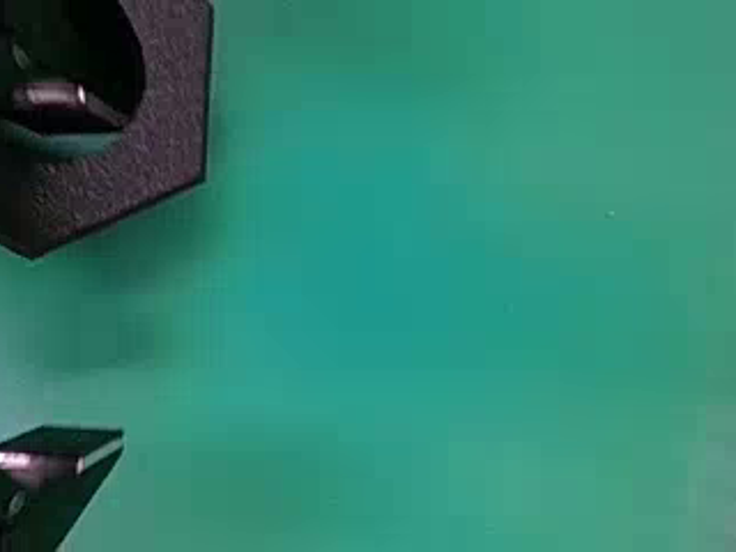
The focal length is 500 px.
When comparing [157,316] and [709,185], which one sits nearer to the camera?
[157,316]

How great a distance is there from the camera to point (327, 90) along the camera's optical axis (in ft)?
1.437

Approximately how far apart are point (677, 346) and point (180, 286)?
0.473 metres

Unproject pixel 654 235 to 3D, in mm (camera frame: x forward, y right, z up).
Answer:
(486, 275, 39)

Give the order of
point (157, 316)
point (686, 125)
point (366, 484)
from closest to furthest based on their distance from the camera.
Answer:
point (157, 316) → point (366, 484) → point (686, 125)

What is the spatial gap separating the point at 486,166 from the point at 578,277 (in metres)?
0.137

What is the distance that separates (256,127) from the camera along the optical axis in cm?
43.0

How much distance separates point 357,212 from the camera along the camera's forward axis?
44.5cm

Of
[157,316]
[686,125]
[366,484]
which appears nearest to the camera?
[157,316]

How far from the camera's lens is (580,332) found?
0.480 metres

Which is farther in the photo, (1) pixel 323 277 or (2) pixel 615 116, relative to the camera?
(2) pixel 615 116

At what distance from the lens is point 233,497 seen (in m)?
0.437

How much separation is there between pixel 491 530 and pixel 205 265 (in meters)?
0.360

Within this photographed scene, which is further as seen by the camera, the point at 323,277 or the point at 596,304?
the point at 596,304

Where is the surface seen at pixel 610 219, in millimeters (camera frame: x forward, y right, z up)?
(480, 230, 54)

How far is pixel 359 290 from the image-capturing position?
0.447m

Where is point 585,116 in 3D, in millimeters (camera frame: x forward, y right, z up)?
(473, 204, 150)

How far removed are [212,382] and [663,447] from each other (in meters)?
0.440

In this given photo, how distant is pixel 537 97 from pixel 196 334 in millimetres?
377

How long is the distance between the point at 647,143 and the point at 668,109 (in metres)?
0.039

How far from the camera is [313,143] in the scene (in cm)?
43.8

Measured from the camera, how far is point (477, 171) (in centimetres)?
45.9

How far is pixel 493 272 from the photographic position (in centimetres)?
46.5
